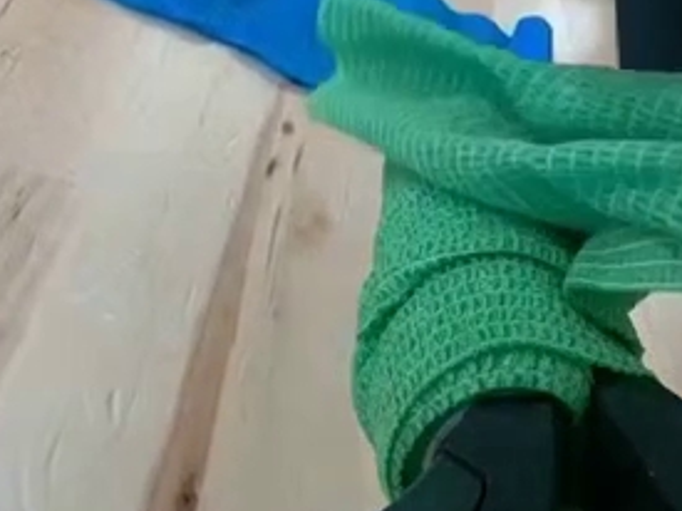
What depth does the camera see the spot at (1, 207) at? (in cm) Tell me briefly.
Looking through the camera, the spot at (1, 207) is about 21.0 centimetres away.
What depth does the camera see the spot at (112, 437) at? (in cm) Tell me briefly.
Looking through the camera, the spot at (112, 437) is about 18.0 centimetres away.
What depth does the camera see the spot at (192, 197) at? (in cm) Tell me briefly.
Looking through the camera, the spot at (192, 197) is about 23.4 centimetres away.
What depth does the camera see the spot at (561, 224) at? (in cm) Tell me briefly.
Looking through the camera, the spot at (561, 224) is about 10.3 centimetres away.
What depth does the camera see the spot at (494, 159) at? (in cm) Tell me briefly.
Looking through the camera, the spot at (494, 159) is about 10.4 centimetres away.
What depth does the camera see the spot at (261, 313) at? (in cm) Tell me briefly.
Looking through the camera, the spot at (261, 313) is about 21.6 centimetres away.
